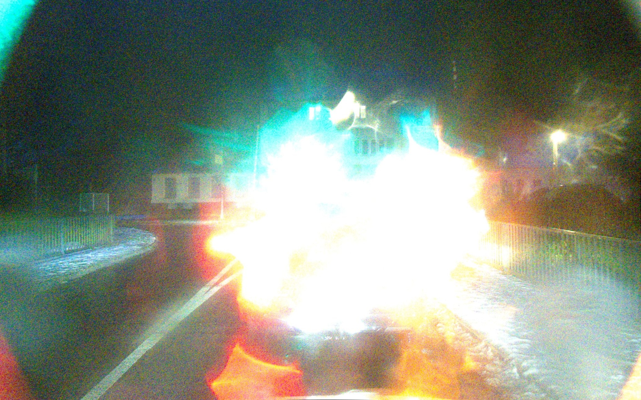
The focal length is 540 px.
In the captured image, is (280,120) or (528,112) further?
(280,120)

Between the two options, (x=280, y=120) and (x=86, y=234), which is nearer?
(x=86, y=234)

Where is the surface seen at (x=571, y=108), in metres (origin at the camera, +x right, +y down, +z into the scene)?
(8.04, -2.75, 17.63)

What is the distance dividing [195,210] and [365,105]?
17841 mm

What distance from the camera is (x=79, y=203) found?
18.5 metres

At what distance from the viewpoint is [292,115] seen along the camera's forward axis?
50.2m

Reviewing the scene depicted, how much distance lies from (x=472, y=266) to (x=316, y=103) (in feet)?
132

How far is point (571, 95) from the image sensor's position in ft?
52.2

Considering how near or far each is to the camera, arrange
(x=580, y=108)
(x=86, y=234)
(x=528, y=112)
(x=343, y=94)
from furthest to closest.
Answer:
(x=343, y=94) > (x=580, y=108) > (x=528, y=112) > (x=86, y=234)

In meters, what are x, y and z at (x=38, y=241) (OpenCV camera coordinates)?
(-6.36, 0.95, 11.95)

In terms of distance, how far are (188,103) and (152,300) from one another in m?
61.5

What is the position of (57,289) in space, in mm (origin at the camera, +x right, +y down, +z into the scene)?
(-4778, 1575, 9587)

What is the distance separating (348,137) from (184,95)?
91.3 ft

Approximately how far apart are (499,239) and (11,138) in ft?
100

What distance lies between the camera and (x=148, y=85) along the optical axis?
75.2m

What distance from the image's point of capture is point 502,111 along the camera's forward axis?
12.4 metres

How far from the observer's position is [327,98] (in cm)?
4954

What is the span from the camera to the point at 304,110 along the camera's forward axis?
49928mm

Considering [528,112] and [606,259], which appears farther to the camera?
[528,112]

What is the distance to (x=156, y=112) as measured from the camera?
6520cm

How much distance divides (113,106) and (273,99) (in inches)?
1057

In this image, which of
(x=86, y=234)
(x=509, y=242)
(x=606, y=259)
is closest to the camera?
(x=606, y=259)

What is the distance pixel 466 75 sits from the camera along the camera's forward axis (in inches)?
499
